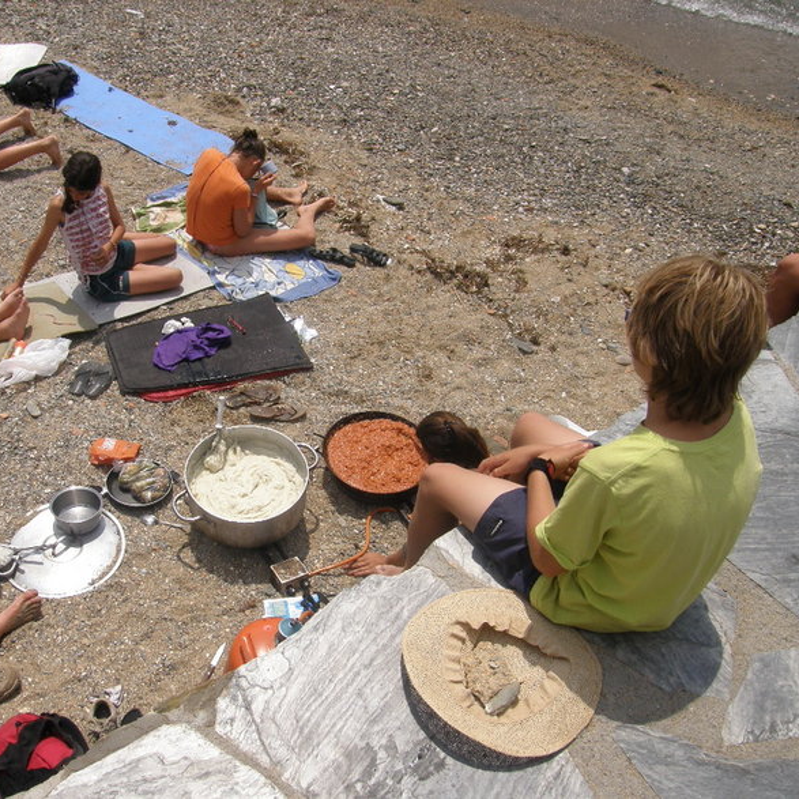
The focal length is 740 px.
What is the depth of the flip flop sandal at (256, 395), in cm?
506.2
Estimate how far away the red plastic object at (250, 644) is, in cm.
334.8
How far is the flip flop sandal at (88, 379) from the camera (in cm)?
507.0
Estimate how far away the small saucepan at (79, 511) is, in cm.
416.0
